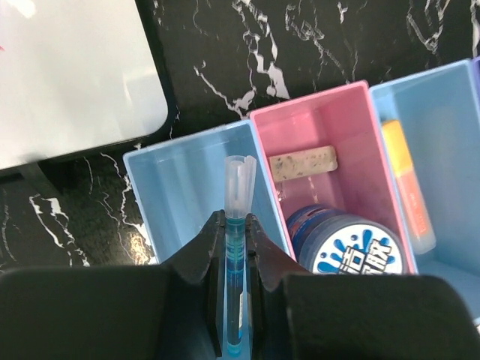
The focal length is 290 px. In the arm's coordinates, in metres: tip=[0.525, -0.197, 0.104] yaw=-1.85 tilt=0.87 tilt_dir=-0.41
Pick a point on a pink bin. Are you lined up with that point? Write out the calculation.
Pink bin: pixel (335, 116)
Going straight down, the gripper lands at: (237, 220)
Offset right in the image ≈ 0.080 m
Offset up in the image ≈ 0.069 m
Image right, in the arm's axes = (cos(yaw), sin(yaw)) = (cos(-1.85), sin(-1.85)) = (-0.276, -0.961)
Image up, in the arm's axes = (-sin(yaw), cos(yaw)) = (0.961, -0.276)
Move = offset right · image right + offset up · image up = 0.080 · (-0.276, -0.961) + 0.069 · (0.961, -0.276) = (0.044, -0.096) m
New position = tip + move = (0.525, -0.197) + (0.044, -0.096) = (0.569, -0.293) m
Length of the move = √(0.044² + (-0.096)²) = 0.106 m
Lined up (within 0.02 m)? 0.106 ≥ 0.02, so no
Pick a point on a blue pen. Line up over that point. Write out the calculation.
Blue pen: pixel (241, 168)
Going straight down, the gripper lands at: (237, 220)
Offset right in the image ≈ 0.000 m
Offset up in the image ≈ 0.026 m
Image right, in the arm's axes = (cos(yaw), sin(yaw)) = (cos(-1.85), sin(-1.85)) = (-0.276, -0.961)
Image up, in the arm's axes = (-sin(yaw), cos(yaw)) = (0.961, -0.276)
Move = offset right · image right + offset up · image up = 0.000 · (-0.276, -0.961) + 0.026 · (0.961, -0.276) = (0.025, -0.007) m
New position = tip + move = (0.525, -0.197) + (0.025, -0.007) = (0.550, -0.204) m
Length of the move = √(0.025² + (-0.007)²) = 0.026 m
Lined up before the move (within 0.02 m)? 0.026 ≥ 0.02, so no
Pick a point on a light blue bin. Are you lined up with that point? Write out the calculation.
Light blue bin: pixel (433, 103)
Going straight down, the gripper lands at: (237, 220)
Offset right in the image ≈ 0.153 m
Offset up in the image ≈ 0.080 m
Image right, in the arm's axes = (cos(yaw), sin(yaw)) = (cos(-1.85), sin(-1.85)) = (-0.276, -0.961)
Image up, in the arm's axes = (-sin(yaw), cos(yaw)) = (0.961, -0.276)
Move = offset right · image right + offset up · image up = 0.153 · (-0.276, -0.961) + 0.080 · (0.961, -0.276) = (0.035, -0.169) m
New position = tip + move = (0.525, -0.197) + (0.035, -0.169) = (0.560, -0.366) m
Length of the move = √(0.035² + (-0.169)²) = 0.173 m
Lined up (within 0.02 m)? 0.173 ≥ 0.02, so no
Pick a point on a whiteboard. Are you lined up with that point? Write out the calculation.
Whiteboard: pixel (80, 86)
Going straight down, the gripper lands at: (237, 220)
Offset right in the image ≈ -0.086 m
Offset up in the image ≈ 0.073 m
Image right, in the arm's axes = (cos(yaw), sin(yaw)) = (cos(-1.85), sin(-1.85)) = (-0.276, -0.961)
Image up, in the arm's axes = (-sin(yaw), cos(yaw)) = (0.961, -0.276)
Move = offset right · image right + offset up · image up = -0.086 · (-0.276, -0.961) + 0.073 · (0.961, -0.276) = (0.094, 0.062) m
New position = tip + move = (0.525, -0.197) + (0.094, 0.062) = (0.619, -0.135) m
Length of the move = √(0.094² + 0.062²) = 0.113 m
Lined up (within 0.02 m)? 0.113 ≥ 0.02, so no
